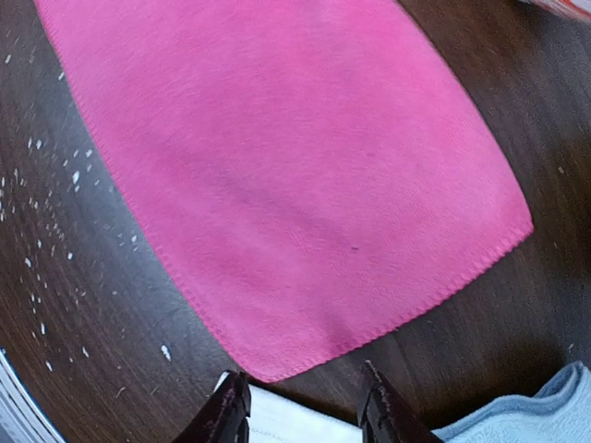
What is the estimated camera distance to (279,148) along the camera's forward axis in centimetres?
12.5

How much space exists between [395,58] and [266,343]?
5.48 inches

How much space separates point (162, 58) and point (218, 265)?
100mm

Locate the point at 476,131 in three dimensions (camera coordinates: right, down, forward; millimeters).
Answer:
(76, -38, 118)

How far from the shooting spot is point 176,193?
13.1 cm

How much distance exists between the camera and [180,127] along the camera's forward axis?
127mm

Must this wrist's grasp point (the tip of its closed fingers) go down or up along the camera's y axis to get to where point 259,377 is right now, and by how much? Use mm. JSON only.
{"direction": "down", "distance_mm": 23}

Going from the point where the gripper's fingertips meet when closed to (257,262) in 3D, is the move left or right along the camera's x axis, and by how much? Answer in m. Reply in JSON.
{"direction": "left", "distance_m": 0.020}

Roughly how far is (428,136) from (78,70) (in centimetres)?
17.8

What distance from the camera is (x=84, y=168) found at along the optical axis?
0.134 metres

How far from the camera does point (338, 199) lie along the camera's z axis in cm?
12.6

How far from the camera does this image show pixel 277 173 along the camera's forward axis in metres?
0.126

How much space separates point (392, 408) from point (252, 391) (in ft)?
0.316

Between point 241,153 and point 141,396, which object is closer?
point 241,153

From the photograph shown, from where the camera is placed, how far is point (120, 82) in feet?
0.413

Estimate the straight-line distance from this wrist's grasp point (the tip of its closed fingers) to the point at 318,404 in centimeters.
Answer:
6.4

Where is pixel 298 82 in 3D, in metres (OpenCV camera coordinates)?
(-0.001, -0.057, 0.121)

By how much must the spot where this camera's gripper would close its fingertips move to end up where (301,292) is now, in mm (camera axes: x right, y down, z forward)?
(-1, -23, 41)

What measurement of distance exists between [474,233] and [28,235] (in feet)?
0.813

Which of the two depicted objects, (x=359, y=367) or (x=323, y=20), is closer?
(x=323, y=20)

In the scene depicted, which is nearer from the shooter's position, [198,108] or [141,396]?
[198,108]

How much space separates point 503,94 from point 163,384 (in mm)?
229

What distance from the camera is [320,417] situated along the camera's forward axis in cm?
13.9

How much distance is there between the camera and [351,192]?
12.5cm

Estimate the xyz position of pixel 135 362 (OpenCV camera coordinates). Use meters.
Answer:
(-0.093, 0.081, 0.148)
